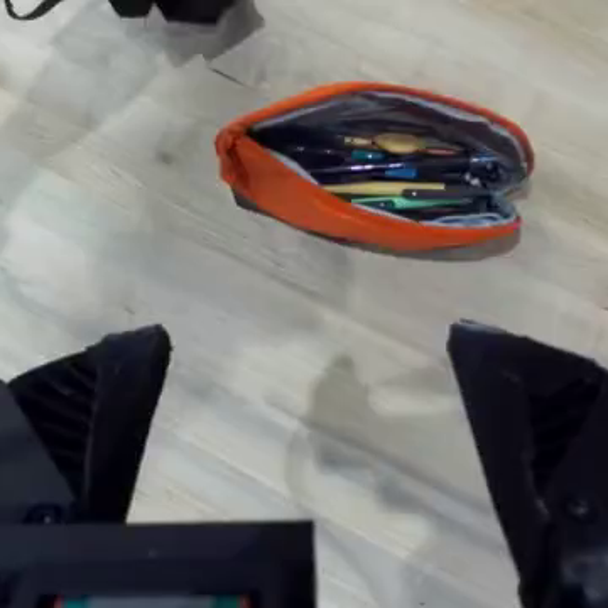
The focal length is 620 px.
Operator: How wide does the hand have to open to take the bag? No need to be exact.
Robot: The bag measures 115 millimeters across.
Operator: Actual length of the bag, please. No need to be exact.
Robot: The object referred to as the bag is roughly 237 millimeters long.
